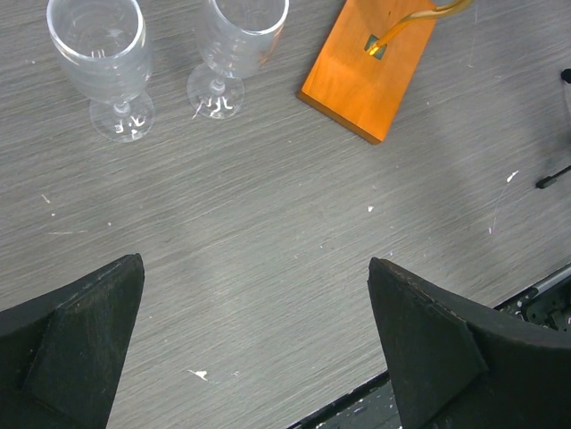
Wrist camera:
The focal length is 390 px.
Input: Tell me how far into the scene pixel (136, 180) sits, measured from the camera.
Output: That's 40.7cm.
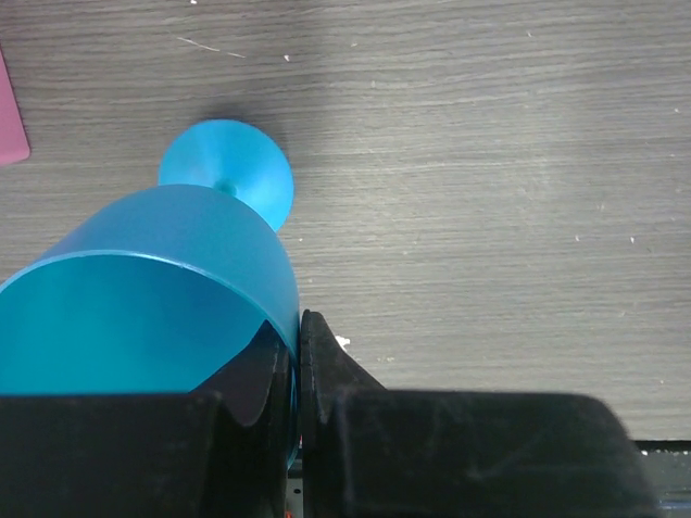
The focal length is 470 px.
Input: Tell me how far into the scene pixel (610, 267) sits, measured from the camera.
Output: That's 32.0cm.
